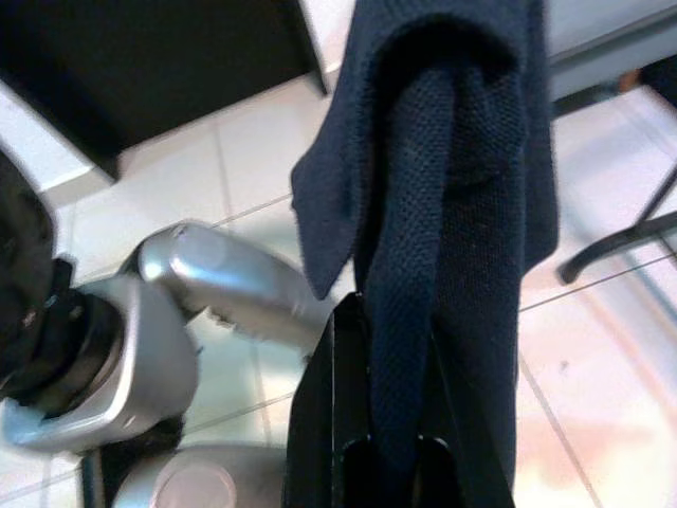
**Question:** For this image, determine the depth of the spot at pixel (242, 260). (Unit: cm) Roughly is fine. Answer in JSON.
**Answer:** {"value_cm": 42}

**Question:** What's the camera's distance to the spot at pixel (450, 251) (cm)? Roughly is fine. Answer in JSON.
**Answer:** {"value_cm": 9}

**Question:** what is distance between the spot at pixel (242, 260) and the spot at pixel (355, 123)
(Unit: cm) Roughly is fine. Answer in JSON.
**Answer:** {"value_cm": 37}

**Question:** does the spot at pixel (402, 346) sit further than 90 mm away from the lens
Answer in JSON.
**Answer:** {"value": false}

